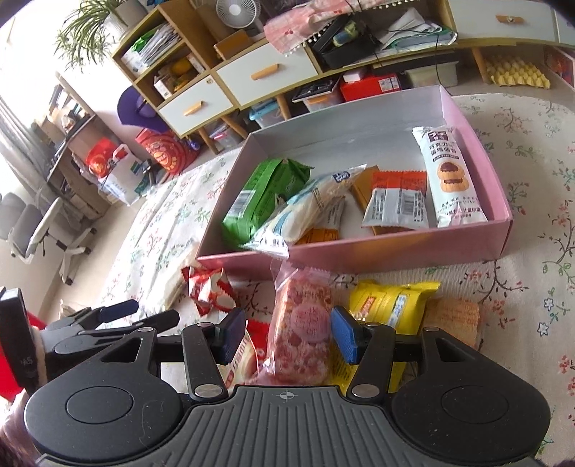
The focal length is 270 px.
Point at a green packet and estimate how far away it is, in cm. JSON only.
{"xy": [276, 179], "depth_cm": 24.8}
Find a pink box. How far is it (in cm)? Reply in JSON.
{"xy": [370, 130], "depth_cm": 29.0}
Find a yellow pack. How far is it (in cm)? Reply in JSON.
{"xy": [398, 307], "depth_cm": 14.3}
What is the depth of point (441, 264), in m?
0.170
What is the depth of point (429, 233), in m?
0.145
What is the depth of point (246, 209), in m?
0.237
